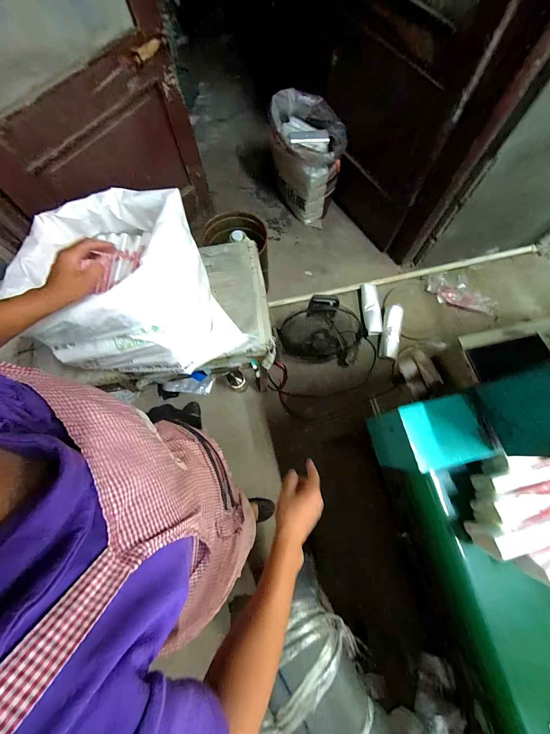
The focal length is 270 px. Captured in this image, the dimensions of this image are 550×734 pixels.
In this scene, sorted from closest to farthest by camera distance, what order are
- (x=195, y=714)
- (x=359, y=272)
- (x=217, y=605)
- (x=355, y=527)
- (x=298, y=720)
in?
(x=195, y=714) < (x=217, y=605) < (x=298, y=720) < (x=355, y=527) < (x=359, y=272)

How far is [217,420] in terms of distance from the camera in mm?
1264

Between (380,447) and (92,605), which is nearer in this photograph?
(92,605)

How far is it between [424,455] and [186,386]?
1.035 metres

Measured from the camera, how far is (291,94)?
126.5 centimetres

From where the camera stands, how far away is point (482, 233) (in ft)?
4.264

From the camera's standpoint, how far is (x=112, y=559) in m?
0.190

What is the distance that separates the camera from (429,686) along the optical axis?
93.1cm

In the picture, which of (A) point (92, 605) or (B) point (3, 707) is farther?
(A) point (92, 605)

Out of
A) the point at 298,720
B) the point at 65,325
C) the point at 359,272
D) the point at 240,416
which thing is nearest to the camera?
the point at 65,325

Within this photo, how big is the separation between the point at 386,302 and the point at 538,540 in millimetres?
1145

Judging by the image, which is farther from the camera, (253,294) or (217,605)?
(253,294)

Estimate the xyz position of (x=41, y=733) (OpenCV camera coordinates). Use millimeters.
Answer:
(-107, 167, 125)

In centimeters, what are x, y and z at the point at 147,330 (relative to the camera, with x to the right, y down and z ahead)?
(-27.4, -7.9, 58.8)

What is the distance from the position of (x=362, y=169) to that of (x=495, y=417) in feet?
4.380

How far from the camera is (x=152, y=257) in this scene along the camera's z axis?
0.523m

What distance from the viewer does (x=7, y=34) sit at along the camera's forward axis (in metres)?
0.648

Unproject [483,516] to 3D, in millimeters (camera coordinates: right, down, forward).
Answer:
(389, 278, 510)

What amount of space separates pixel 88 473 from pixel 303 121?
1.720m

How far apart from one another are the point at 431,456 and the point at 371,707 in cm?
62.8

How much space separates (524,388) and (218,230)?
120.3cm

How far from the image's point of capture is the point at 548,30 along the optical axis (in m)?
0.673

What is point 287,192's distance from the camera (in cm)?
147.8
